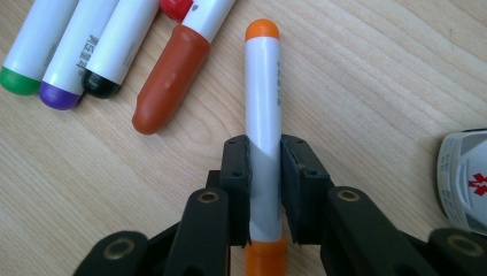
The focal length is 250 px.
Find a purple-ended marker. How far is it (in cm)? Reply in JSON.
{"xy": [71, 63], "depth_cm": 10.5}
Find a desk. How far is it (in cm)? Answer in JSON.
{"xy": [372, 74], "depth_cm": 11.0}
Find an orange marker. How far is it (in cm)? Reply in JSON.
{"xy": [263, 115], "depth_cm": 8.4}
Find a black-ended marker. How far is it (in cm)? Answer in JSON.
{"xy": [117, 46], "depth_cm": 10.5}
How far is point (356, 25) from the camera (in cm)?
11.1
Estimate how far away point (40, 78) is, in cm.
11.0
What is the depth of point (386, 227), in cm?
5.4
